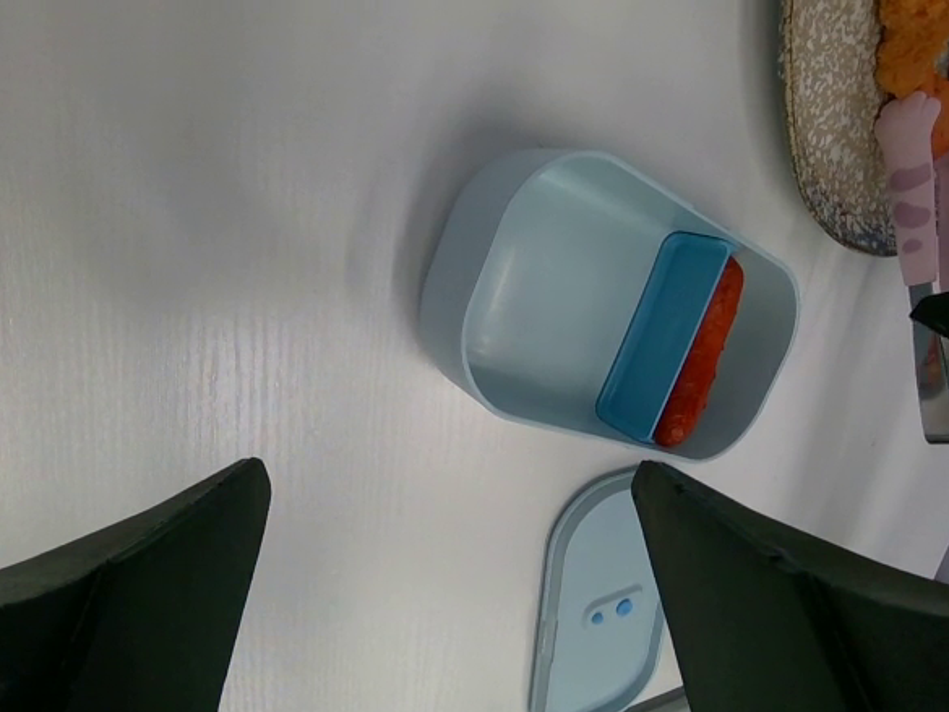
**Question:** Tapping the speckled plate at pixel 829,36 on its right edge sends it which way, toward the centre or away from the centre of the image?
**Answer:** toward the centre

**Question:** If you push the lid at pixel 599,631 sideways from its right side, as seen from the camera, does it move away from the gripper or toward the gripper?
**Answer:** toward the gripper

